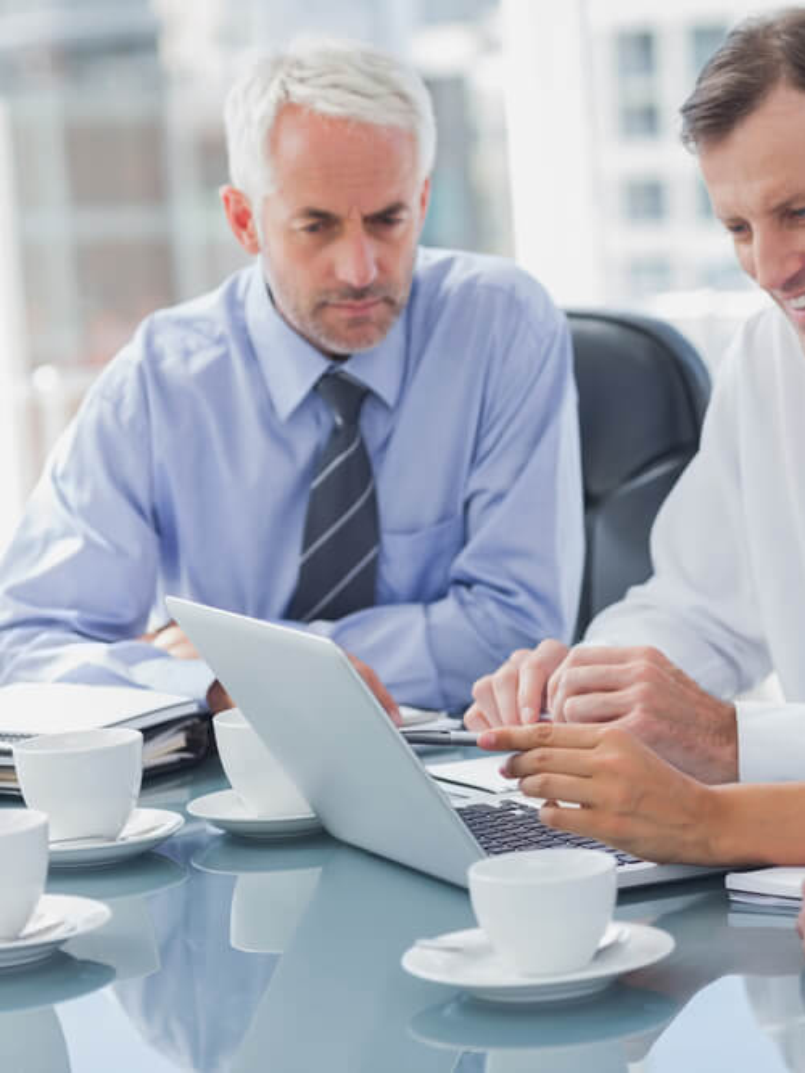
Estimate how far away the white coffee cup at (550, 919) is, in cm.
304.5
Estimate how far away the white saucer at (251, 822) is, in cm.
344.2
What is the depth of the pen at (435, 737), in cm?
358.7
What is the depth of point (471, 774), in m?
3.573
